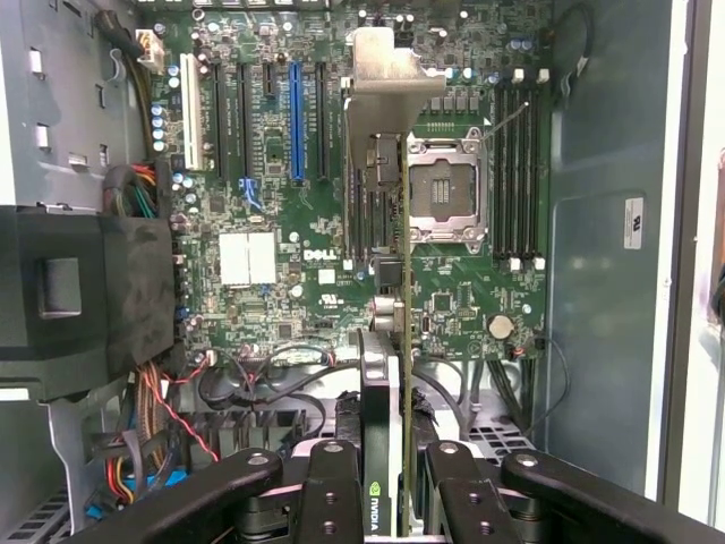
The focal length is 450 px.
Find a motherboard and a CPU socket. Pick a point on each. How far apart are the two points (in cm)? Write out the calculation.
Motherboard: pixel (280, 231), depth ≈ 36.5 cm
CPU socket: pixel (446, 169), depth ≈ 36.2 cm
Offset across the image ≈ 14.5 cm
Depth offset = 36.5 − 36.2 = 0.3 cm
Distance = √(offset across the image² + depth offset²) = √(14.5² + 0.3²) = 14.5 cm
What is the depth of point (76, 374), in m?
0.242
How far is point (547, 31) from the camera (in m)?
0.353
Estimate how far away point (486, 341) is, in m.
0.382
